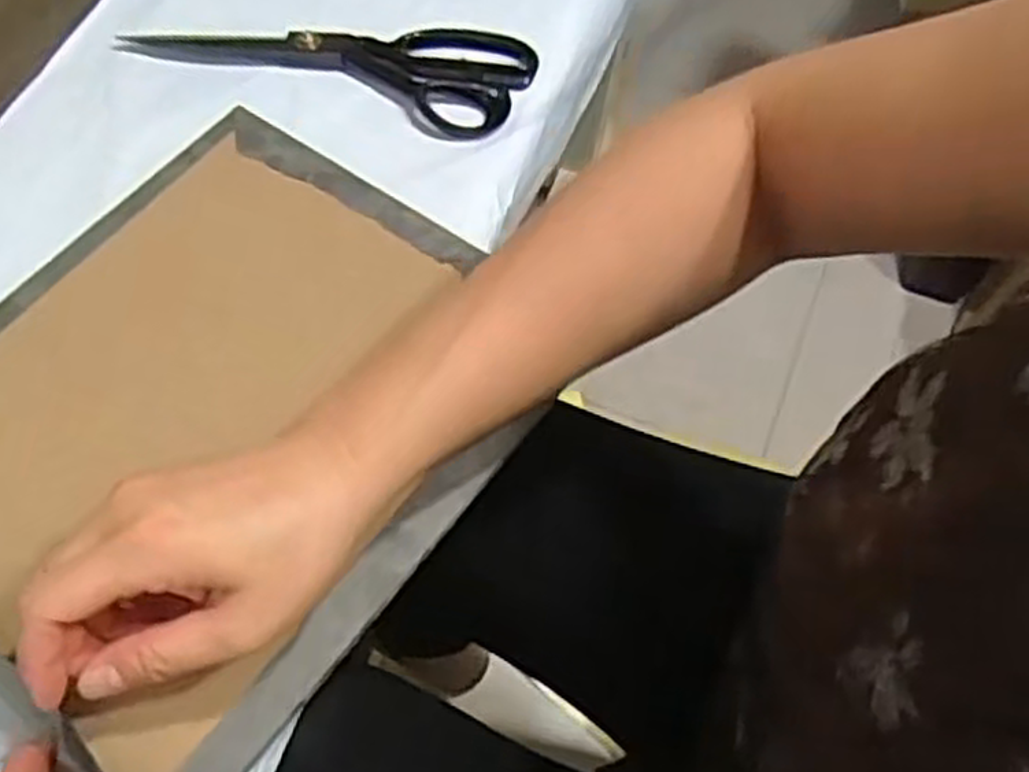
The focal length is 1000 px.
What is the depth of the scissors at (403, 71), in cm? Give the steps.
Edge pixels: (117, 42), (528, 89)
Physical size across the view ≈ 24.7 cm
Apparent size = √((528 − 117)² + (89 − 42)²) = 414 px
Depth = focal length × physical size ÷ apparent size = 1000 × 24.7 ÷ 414 = 59.7 cm
